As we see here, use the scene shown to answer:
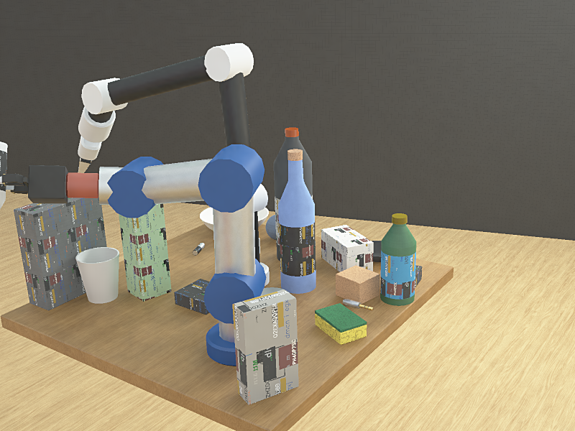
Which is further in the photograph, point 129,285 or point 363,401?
point 363,401

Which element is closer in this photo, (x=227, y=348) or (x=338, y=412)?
(x=227, y=348)

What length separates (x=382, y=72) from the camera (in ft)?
12.71

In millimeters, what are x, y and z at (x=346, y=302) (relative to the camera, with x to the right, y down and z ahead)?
(119, 175, 1378)

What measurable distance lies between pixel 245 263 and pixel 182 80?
1.444ft

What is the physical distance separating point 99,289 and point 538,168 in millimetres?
2957

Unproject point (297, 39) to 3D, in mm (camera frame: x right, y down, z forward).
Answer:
(57, -1029, 3986)

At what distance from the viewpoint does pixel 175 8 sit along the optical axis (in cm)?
419.5

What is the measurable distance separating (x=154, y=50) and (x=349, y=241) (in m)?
3.19

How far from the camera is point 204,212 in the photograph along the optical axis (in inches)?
71.74

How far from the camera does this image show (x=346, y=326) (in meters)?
1.24

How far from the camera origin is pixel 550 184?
3748mm

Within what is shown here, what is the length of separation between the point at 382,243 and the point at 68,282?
658mm

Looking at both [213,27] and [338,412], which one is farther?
[213,27]

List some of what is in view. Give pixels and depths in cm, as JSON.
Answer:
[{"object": "bottle", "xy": [297, 230], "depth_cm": 139.4}]

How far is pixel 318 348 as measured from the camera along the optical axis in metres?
1.23

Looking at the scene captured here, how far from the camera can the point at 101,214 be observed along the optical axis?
4.832 feet

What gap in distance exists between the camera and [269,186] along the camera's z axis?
171.82 inches
